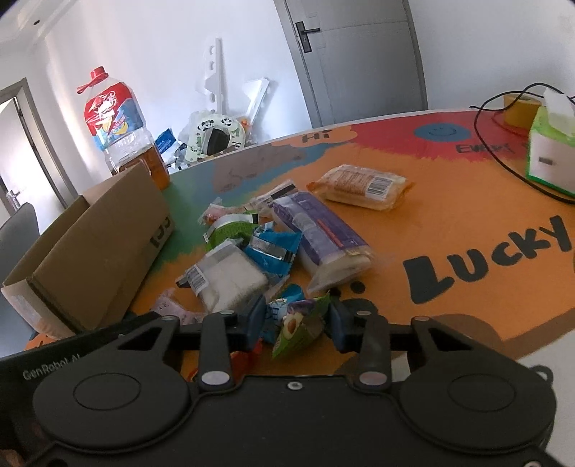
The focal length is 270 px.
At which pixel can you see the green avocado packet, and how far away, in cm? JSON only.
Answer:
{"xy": [301, 328], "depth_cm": 12.3}

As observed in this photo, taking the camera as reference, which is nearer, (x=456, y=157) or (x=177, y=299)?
(x=177, y=299)

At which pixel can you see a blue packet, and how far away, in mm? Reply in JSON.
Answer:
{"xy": [273, 248], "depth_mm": 209}

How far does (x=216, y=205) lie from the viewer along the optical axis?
30.1 cm

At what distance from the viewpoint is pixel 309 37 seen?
1428 millimetres

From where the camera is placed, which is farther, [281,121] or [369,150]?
[281,121]

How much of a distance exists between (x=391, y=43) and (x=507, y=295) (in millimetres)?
1927

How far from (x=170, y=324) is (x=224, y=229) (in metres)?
0.17

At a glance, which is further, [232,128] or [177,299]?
[232,128]

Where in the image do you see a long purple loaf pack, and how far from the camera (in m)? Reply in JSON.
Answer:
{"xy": [323, 233], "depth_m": 0.193}

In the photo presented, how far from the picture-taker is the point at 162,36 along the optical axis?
1.38 metres

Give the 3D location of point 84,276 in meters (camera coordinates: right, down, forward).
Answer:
(-0.183, 0.035, 0.179)

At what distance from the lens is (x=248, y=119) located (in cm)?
167.9

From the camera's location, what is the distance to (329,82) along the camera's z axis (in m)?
1.63

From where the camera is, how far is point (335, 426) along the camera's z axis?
4.2cm

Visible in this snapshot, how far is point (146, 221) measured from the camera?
272mm

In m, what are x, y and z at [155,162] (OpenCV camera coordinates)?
(-0.276, -0.147, 0.465)

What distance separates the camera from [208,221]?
0.986ft

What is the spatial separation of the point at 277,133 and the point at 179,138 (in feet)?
2.35

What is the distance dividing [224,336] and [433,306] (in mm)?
138

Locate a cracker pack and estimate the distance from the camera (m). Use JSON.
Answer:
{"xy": [359, 184], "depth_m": 0.247}
